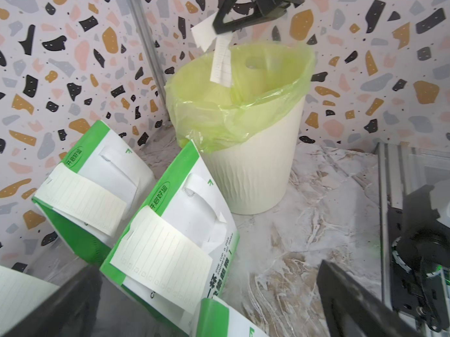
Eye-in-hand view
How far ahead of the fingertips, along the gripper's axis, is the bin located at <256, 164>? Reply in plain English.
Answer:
For the fingertips to be even with the bin located at <256, 164>, the arm must advance 293mm.
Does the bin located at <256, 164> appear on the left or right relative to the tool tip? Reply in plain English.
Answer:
The lateral correction needed for the bin located at <256, 164> is to the right.
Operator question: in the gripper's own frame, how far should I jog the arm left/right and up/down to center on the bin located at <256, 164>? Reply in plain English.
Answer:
To line the gripper up with the bin located at <256, 164> in its own frame, it should move 87mm right and 119mm down.
